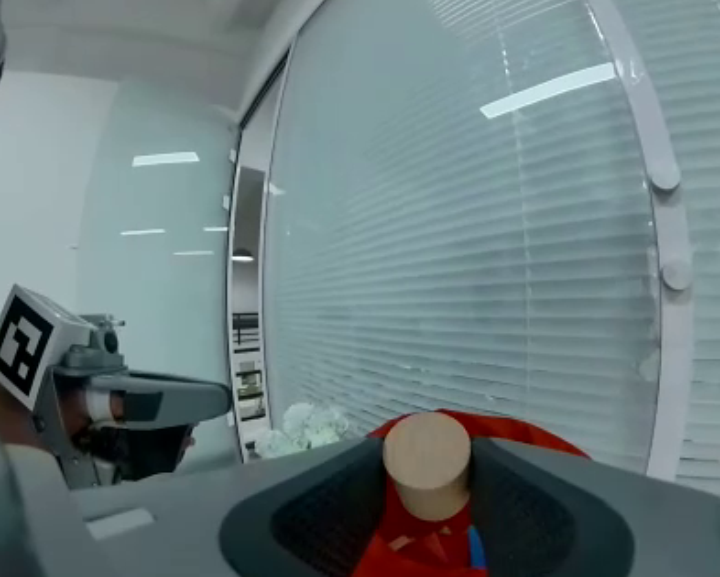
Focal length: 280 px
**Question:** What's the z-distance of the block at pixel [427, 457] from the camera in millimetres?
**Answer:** ~88 mm

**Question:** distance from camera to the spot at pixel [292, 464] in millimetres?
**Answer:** ~78 mm

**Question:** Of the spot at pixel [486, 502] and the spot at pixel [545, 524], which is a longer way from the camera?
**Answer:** the spot at pixel [486, 502]

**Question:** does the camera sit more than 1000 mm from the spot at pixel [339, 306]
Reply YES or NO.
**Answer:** NO

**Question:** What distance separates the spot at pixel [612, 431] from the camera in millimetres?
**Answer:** ~187 mm

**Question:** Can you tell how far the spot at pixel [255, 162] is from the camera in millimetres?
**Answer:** ~2030 mm

